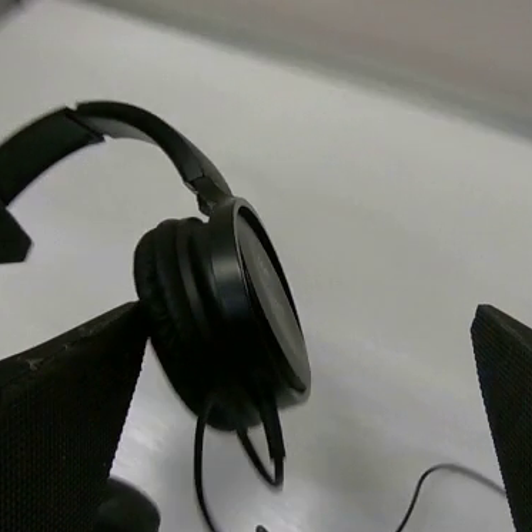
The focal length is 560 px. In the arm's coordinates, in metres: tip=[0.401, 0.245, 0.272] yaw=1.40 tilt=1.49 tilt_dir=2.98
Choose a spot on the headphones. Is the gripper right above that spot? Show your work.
Headphones: at (217, 304)
Going straight down, the gripper lands at: (351, 506)
Offset right in the picture ≈ -0.024 m
Offset up in the picture ≈ 0.004 m
Picture right, in the arm's axes = (cos(yaw), sin(yaw)) = (cos(1.40), sin(1.40)) = (0.170, 0.985)
Picture up, in the arm's axes = (-sin(yaw), cos(yaw)) = (-0.985, 0.170)
Move = offset right · picture right + offset up · picture up = -0.024 · (0.170, 0.985) + 0.004 · (-0.985, 0.170) = (-0.008, -0.023) m
Target = tip + move = (0.401, 0.245) + (-0.008, -0.023) = (0.393, 0.222) m
Length of the move = √((-0.008)² + (-0.023)²) = 0.024 m
Lined up (within 0.02 m)? 0.024 ≥ 0.02, so no
